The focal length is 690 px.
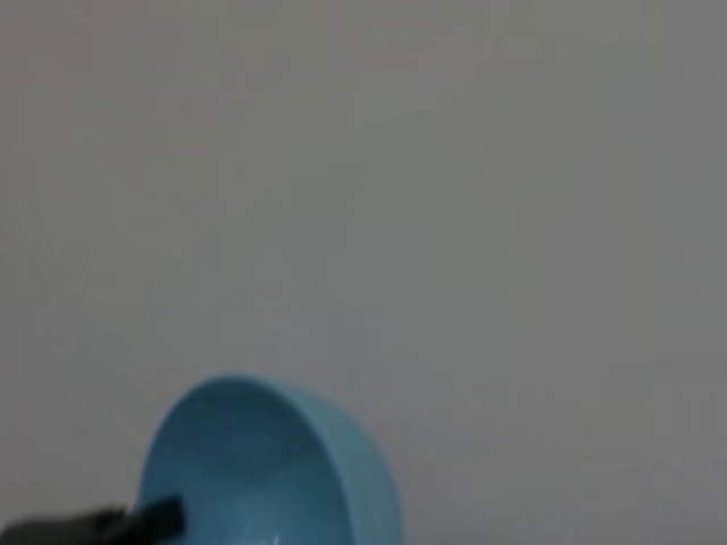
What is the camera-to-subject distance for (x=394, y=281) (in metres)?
0.403

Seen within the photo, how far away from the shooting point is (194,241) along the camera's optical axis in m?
0.417

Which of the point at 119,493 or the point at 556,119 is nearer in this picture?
the point at 556,119

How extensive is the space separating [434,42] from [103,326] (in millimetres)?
283

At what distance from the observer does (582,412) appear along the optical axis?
15.89 inches

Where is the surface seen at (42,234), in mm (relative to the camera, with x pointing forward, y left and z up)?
(440, 208, 25)

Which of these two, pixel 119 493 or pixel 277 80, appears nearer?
pixel 277 80

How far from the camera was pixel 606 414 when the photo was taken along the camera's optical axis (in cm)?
40.0

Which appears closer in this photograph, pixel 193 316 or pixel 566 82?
pixel 566 82

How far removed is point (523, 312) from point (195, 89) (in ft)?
0.719

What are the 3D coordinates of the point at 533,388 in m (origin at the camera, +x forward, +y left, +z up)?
(0.405, -0.095, -0.068)

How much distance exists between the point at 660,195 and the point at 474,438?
18.1cm

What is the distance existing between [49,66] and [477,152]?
0.250 metres

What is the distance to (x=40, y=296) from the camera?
459 millimetres

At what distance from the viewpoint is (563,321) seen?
15.24 inches

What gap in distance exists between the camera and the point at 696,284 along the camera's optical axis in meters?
0.361

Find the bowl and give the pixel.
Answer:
(273,466)

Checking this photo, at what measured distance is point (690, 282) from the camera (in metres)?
0.362
